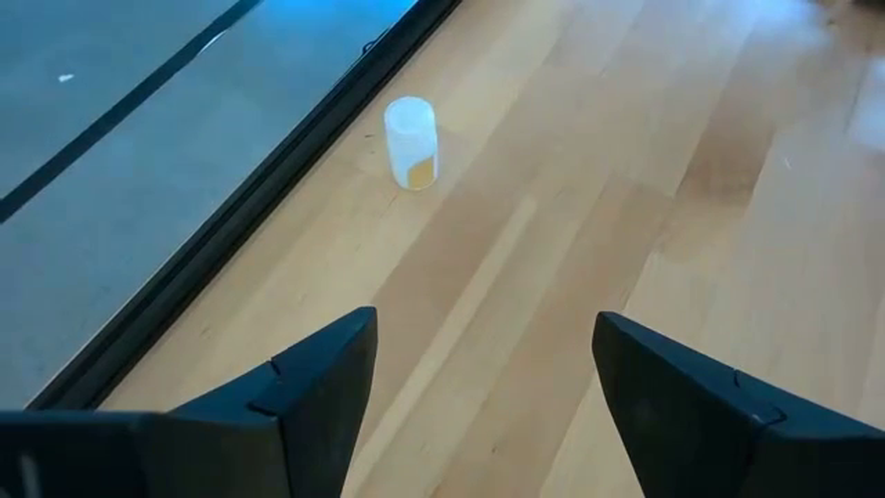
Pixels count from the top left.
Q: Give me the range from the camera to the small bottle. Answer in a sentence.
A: The distance between the lens and the small bottle is 28.1cm.
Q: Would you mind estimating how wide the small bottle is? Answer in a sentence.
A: The small bottle is approximately 3.4cm in width.
